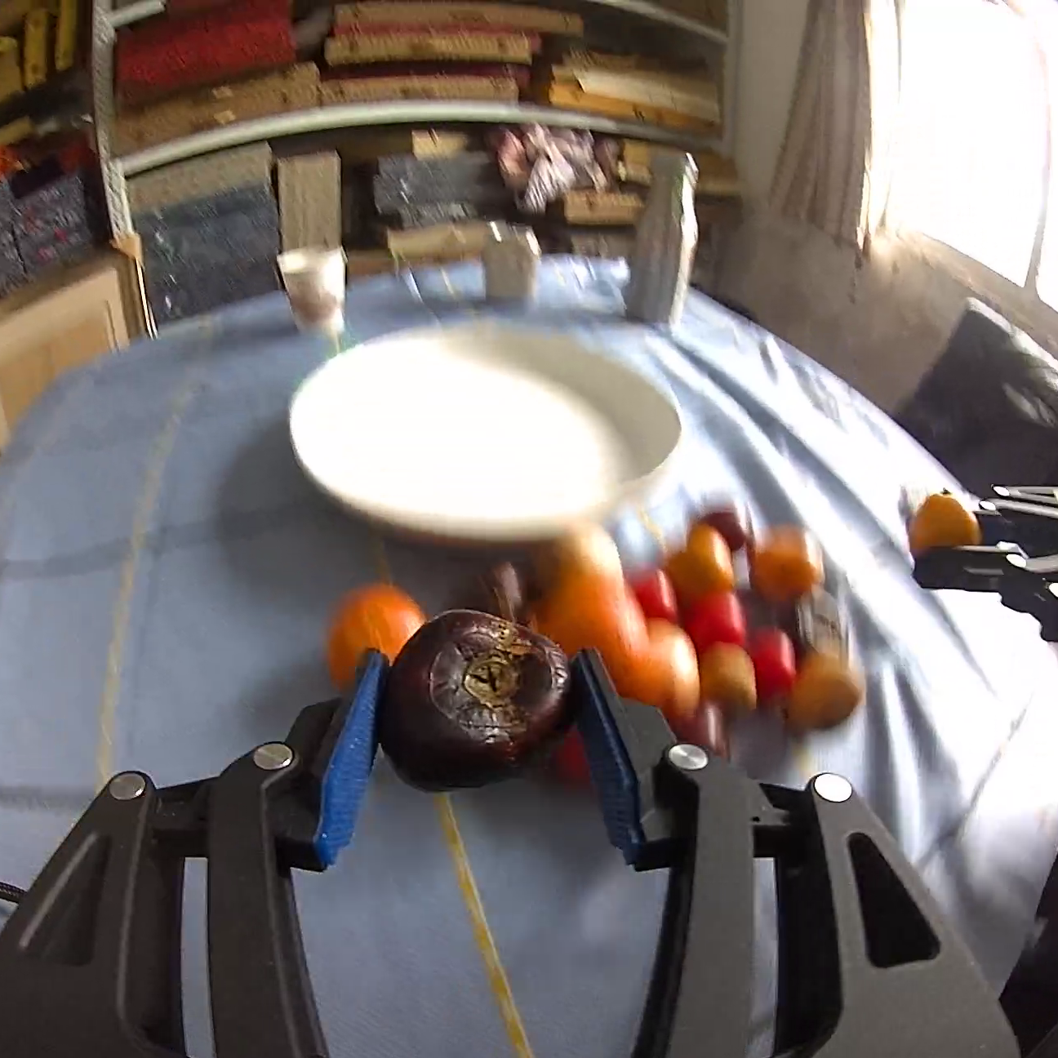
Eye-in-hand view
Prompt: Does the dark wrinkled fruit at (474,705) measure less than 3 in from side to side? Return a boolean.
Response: true

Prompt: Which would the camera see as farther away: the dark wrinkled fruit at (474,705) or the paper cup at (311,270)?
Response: paper cup

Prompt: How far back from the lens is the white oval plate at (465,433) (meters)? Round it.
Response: 0.34

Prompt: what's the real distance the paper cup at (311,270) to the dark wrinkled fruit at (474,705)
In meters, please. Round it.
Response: 0.49

